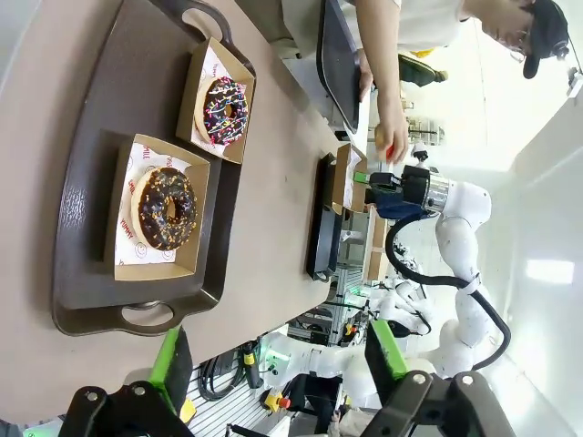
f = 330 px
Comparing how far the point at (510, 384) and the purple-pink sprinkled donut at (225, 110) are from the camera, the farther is the point at (510, 384).
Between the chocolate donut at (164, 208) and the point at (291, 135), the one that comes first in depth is the chocolate donut at (164, 208).
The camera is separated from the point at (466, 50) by four thousand millimetres.
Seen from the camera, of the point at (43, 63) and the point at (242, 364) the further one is the point at (242, 364).
